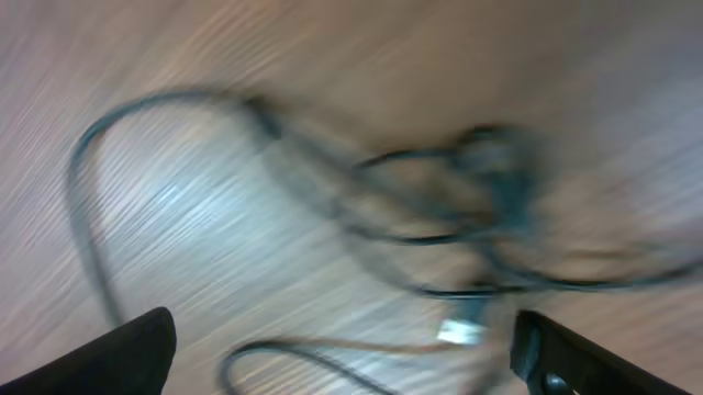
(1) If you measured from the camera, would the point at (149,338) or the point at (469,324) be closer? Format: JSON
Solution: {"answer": "point at (149,338)"}
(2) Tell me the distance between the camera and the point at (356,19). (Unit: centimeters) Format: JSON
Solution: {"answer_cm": 14.7}
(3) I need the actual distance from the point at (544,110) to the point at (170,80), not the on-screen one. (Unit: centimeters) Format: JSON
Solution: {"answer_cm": 17.0}
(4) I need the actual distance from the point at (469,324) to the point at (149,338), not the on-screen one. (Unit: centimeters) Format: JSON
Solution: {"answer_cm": 14.5}
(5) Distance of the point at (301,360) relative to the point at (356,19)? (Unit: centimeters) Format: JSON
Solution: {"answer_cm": 18.1}
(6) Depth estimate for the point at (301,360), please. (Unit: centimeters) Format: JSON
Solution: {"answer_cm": 20.6}
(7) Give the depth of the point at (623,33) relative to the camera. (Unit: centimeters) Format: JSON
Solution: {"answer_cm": 12.9}
